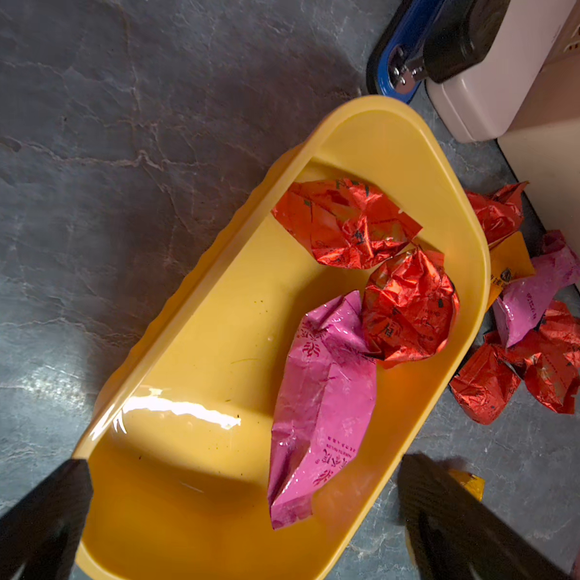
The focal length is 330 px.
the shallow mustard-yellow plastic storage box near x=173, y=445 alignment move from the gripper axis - Left by 5 centimeters, down by 9 centimeters.
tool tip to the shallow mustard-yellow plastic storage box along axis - 8 centimeters.
